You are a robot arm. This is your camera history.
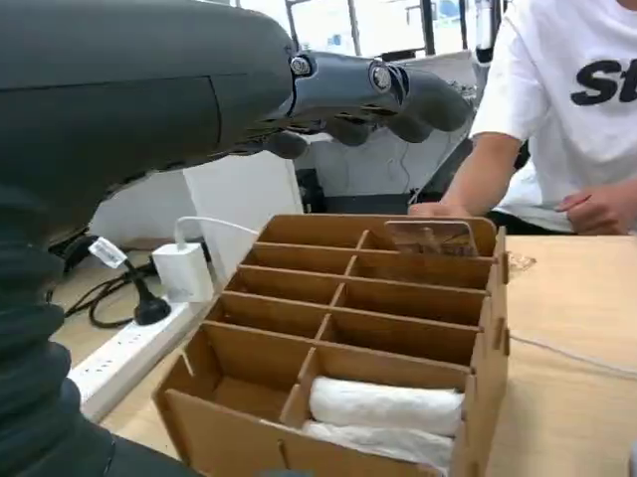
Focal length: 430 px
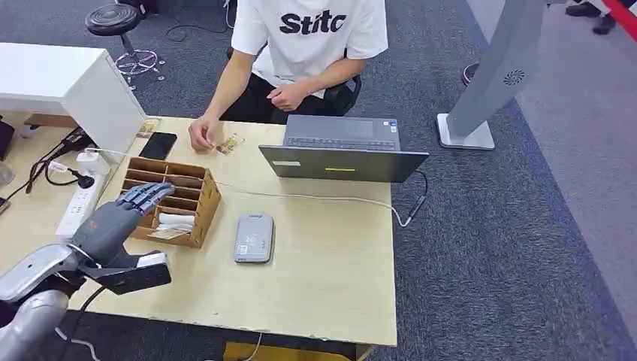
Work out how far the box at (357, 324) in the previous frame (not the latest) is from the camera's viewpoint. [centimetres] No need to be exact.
That's 27 centimeters.
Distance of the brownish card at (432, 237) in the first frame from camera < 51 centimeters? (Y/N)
Y
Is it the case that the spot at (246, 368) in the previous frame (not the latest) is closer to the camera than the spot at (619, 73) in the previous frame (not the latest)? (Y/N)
Y
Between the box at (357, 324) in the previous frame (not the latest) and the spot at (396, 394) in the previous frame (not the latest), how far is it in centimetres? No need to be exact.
About 6 centimeters.
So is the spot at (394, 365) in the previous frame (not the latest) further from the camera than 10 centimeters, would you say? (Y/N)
Y
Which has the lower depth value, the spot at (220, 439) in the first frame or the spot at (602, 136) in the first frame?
The spot at (220, 439) in the first frame is the nearer one.
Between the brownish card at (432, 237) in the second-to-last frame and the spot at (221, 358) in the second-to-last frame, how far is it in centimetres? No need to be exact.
About 18 centimeters.
